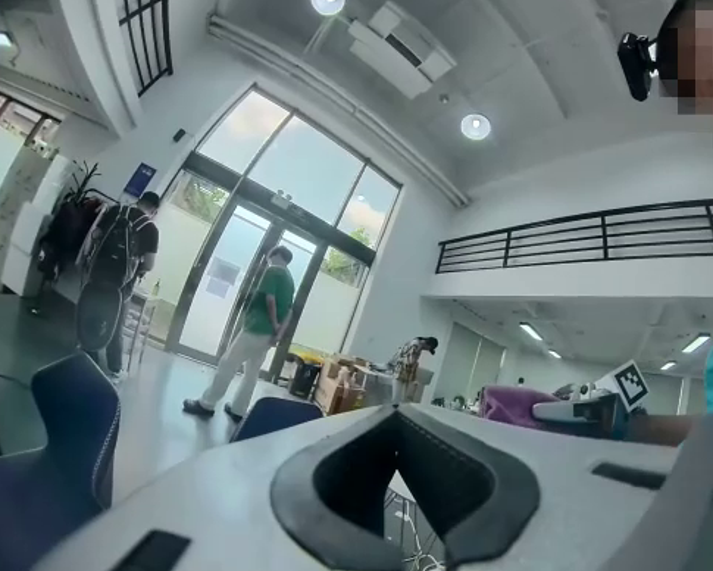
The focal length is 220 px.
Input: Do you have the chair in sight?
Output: yes
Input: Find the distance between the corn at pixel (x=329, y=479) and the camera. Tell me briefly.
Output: No corn in view, so I can't say.
